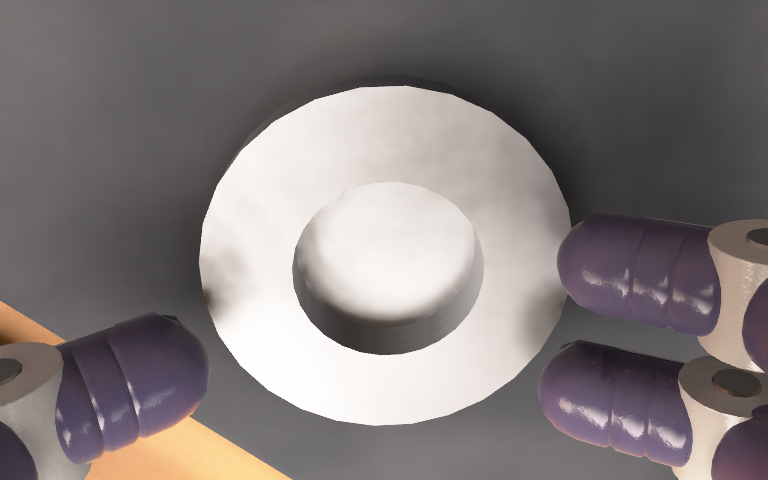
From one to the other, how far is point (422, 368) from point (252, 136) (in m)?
0.053

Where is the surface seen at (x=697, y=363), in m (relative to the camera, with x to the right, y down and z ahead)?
(0.049, 0.019, 0.110)

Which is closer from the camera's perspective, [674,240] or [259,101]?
[674,240]

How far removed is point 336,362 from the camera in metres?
0.131

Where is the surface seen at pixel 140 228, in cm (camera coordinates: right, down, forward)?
(-4.5, -0.2, 12.9)

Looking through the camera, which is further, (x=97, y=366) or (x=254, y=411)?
(x=254, y=411)

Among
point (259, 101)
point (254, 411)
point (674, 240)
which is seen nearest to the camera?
point (674, 240)

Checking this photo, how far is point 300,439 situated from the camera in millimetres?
150

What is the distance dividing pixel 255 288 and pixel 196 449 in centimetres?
5.4

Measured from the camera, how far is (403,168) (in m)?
0.117

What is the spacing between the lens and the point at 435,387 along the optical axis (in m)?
0.134

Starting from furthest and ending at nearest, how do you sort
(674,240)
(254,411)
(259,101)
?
(254,411), (259,101), (674,240)

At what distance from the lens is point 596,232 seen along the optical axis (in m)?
0.106

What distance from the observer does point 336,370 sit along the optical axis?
5.18 inches

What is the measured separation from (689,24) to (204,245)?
0.091 m

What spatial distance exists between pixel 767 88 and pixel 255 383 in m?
0.111

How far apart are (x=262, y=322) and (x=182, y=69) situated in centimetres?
4.6

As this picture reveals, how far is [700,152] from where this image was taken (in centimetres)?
12.8

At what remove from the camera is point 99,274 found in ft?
0.435

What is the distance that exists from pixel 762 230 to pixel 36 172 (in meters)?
0.118

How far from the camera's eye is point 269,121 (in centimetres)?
11.7

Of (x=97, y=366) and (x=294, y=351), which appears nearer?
(x=97, y=366)

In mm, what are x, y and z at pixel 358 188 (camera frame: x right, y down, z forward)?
(-5, -9, 128)
